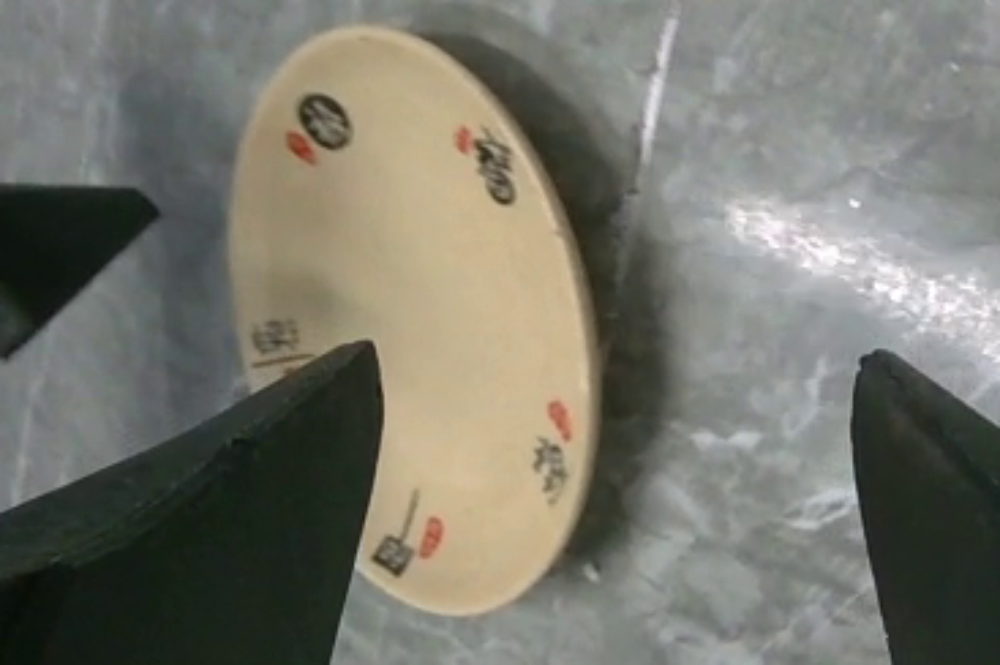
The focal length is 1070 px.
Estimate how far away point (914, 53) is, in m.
0.185
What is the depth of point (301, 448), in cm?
11.5
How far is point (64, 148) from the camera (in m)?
0.445
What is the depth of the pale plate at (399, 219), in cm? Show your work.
Actual size ≈ 14.7 cm
Edges: (327, 35), (501, 603)
Size in the image = √((501 - 327)² + (603 - 35)²) = 594 px
Distance from the camera = focal length × actual size / size in the image = 1070 × 14.7 / 594 = 26.5 cm
